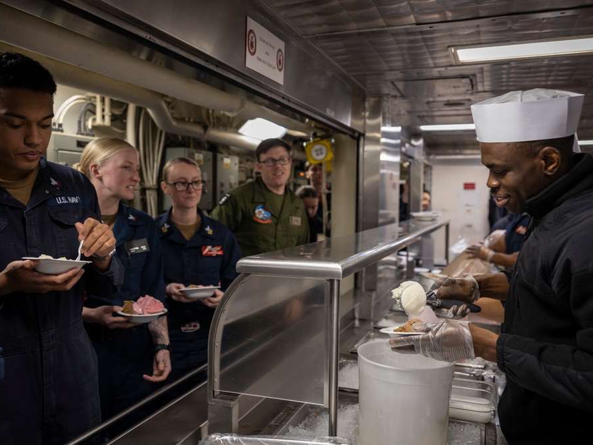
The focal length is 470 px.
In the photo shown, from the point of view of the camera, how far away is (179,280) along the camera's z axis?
8.61 ft

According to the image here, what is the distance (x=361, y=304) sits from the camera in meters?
2.97

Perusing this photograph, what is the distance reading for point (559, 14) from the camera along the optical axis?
203cm

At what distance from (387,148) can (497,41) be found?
1.57 m

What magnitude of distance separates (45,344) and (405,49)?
218 centimetres

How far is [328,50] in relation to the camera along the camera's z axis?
258cm

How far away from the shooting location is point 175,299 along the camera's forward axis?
2.50m

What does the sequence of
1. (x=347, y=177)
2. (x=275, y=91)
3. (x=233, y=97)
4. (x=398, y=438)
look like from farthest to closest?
1. (x=347, y=177)
2. (x=233, y=97)
3. (x=275, y=91)
4. (x=398, y=438)

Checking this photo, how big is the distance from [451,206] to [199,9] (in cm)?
851

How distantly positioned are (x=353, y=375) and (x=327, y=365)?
0.77m

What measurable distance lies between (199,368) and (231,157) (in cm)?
434

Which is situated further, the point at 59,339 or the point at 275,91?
the point at 275,91

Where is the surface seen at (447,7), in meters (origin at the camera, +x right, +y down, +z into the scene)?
(0.63, -0.90, 1.97)

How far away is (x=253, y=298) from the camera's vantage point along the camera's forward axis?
53.0 inches

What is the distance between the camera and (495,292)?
6.11ft

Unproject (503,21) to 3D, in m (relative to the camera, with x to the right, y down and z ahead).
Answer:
(0.93, -0.90, 2.10)

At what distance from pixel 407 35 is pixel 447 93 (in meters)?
1.50

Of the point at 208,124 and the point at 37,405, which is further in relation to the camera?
the point at 208,124

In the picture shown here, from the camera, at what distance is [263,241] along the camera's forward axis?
10.6ft

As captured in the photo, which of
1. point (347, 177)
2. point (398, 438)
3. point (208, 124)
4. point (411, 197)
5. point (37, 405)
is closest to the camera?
point (398, 438)

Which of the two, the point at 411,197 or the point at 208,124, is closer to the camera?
the point at 208,124

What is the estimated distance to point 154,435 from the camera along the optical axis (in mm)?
1392

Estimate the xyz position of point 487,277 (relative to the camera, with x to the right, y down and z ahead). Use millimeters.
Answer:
(759, 220, 1861)
